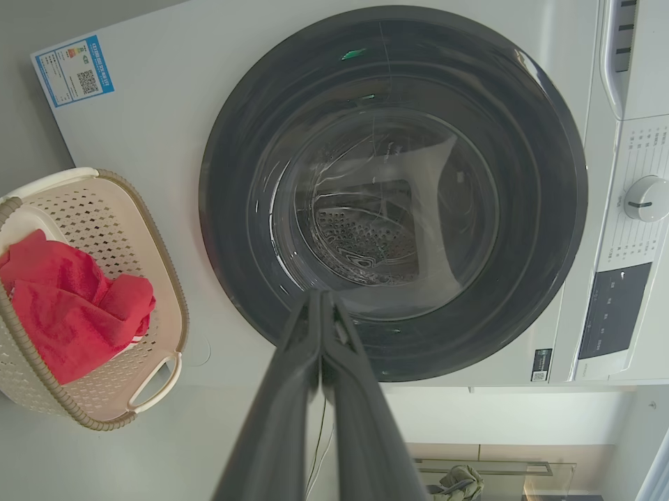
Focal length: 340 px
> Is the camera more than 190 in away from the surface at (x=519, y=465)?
no
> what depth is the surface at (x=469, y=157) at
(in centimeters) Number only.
41
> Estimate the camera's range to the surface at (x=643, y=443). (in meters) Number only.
2.30
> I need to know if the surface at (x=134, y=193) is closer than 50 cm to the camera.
yes
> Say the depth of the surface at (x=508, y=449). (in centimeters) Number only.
293
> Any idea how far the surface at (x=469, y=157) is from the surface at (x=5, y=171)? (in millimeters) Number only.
555
